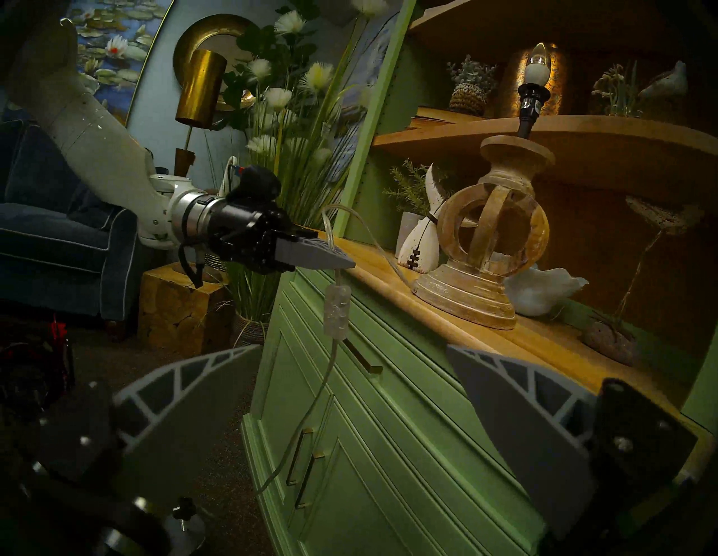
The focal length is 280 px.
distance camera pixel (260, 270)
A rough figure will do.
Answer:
Roughly 302 mm.
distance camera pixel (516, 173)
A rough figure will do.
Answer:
Roughly 310 mm.
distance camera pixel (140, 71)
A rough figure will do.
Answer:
Roughly 1473 mm.
